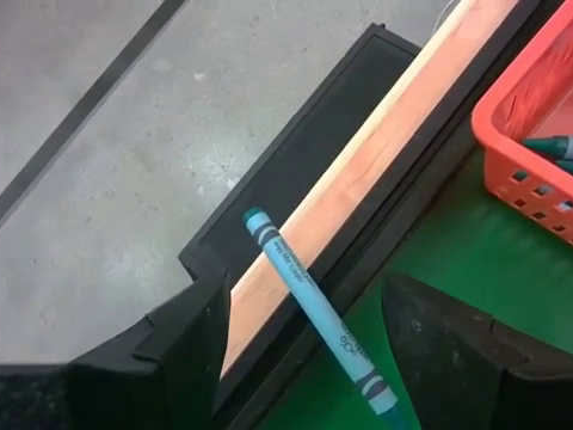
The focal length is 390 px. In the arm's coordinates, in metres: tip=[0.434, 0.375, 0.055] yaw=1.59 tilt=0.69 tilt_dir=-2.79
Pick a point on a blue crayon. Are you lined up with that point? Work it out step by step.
Blue crayon: pixel (316, 315)
Going straight down, the gripper lands at: (320, 294)
Offset right in the picture ≈ -0.002 m
Offset up in the picture ≈ -0.006 m
Picture right, in the arm's axes = (cos(yaw), sin(yaw)) = (cos(1.59), sin(1.59)) = (-0.019, 1.000)
Picture up, in the arm's axes = (-sin(yaw), cos(yaw)) = (-1.000, -0.019)
Move = offset right * picture right + offset up * picture up = -0.002 * (-0.019, 1.000) + (-0.006) * (-1.000, -0.019) = (0.006, -0.002) m
Goal = tip + move = (0.434, 0.375) + (0.006, -0.002) = (0.440, 0.373) m
Length of the move = sqrt(0.006^2 + (-0.002)^2) = 0.006 m
Lined up (within 0.02 m)? 0.006 < 0.02, so yes
